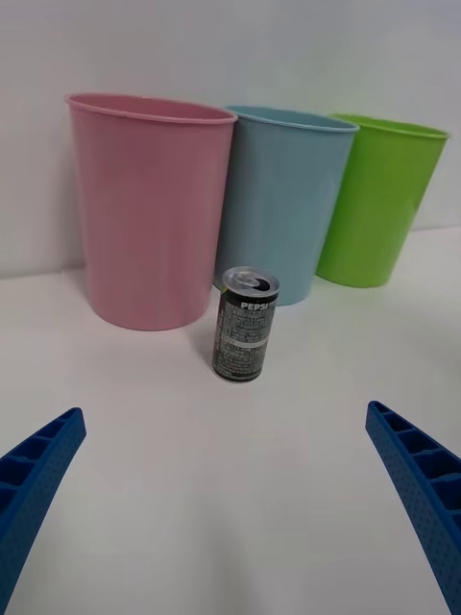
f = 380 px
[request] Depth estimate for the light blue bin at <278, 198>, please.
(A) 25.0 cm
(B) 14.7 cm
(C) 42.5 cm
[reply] C
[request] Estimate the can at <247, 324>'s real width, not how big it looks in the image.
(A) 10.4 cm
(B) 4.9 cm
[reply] B
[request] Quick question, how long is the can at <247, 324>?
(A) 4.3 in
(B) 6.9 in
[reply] A
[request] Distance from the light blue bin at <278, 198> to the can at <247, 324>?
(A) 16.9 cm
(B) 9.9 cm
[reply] A
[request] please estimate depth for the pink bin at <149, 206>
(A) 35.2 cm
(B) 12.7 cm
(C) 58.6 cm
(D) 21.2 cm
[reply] A
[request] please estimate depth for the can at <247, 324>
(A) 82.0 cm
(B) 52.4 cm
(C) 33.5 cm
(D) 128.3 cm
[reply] C
